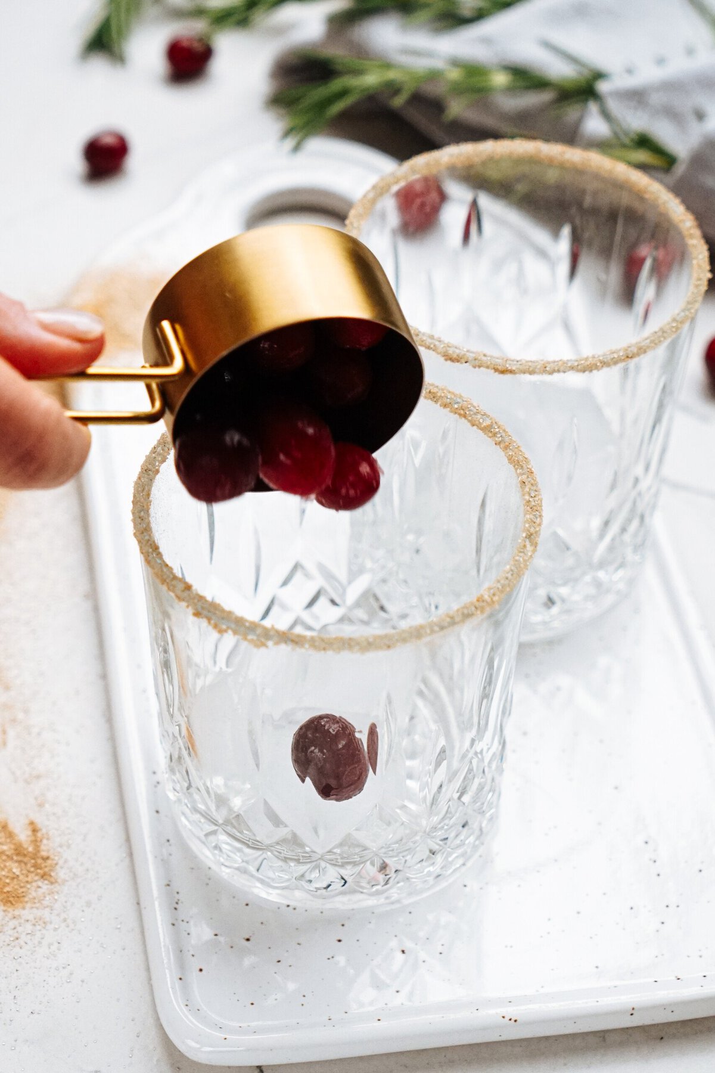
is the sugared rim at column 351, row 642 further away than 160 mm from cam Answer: yes
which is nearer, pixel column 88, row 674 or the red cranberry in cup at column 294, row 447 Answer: red cranberry in cup at column 294, row 447
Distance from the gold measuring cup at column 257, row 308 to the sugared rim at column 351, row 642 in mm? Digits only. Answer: 64
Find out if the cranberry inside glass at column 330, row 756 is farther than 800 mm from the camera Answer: no
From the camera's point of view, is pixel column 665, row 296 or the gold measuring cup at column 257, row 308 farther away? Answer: pixel column 665, row 296
